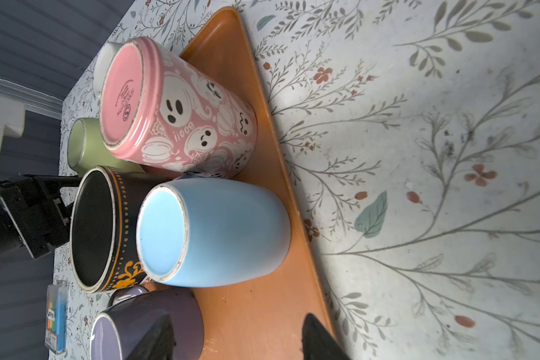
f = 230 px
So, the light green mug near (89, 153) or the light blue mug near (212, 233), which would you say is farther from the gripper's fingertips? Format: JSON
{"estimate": "light green mug"}
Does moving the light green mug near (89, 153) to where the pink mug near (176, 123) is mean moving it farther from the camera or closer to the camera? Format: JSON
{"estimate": "closer"}
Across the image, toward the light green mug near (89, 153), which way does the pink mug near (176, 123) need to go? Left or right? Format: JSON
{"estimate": "left"}
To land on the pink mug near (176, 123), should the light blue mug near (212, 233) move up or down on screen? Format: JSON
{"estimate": "up"}
